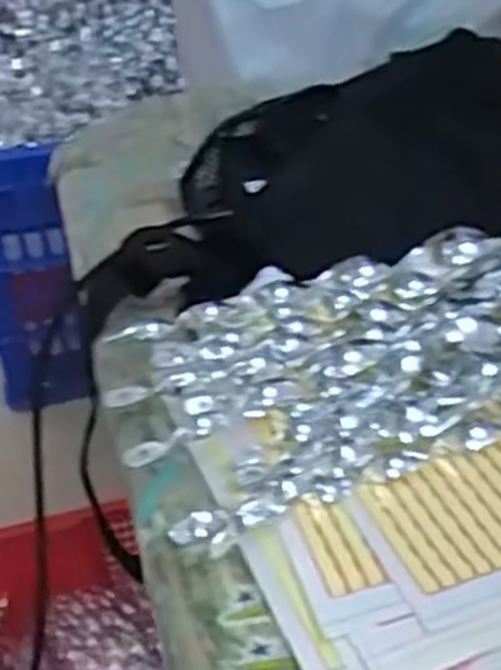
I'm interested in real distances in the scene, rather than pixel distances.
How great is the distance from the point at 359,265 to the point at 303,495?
6.59 inches

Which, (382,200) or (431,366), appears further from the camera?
(382,200)

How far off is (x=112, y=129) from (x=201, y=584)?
1.333 feet

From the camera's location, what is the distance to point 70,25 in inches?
63.79

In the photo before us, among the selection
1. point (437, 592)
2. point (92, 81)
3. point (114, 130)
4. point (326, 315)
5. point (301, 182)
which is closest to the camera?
point (437, 592)

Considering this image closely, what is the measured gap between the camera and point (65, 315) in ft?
4.39

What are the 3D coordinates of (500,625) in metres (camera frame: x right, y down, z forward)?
(0.104, 0.121, 0.390)

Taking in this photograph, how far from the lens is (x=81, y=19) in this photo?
164.8cm

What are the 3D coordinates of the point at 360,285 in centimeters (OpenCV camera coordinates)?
(6.2, -2.7, 53.8)

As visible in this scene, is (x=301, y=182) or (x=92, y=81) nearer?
(x=301, y=182)

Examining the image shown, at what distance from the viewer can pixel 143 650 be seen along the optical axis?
904 millimetres

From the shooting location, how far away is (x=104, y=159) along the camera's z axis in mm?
677

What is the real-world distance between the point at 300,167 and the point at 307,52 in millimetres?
251

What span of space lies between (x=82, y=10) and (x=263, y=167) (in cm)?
120.8

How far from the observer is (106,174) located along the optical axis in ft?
2.20

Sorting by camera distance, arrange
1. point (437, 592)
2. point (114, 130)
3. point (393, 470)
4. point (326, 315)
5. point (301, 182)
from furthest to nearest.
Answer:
point (114, 130), point (301, 182), point (326, 315), point (393, 470), point (437, 592)

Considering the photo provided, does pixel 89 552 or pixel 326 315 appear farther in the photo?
pixel 89 552

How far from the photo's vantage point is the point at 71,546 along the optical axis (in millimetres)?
1018

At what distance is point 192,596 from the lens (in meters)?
0.41

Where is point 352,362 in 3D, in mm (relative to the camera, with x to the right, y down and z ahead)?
(50, 14, 469)

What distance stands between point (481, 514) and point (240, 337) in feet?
0.51

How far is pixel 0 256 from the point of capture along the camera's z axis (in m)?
1.27

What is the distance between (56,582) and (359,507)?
2.185 feet
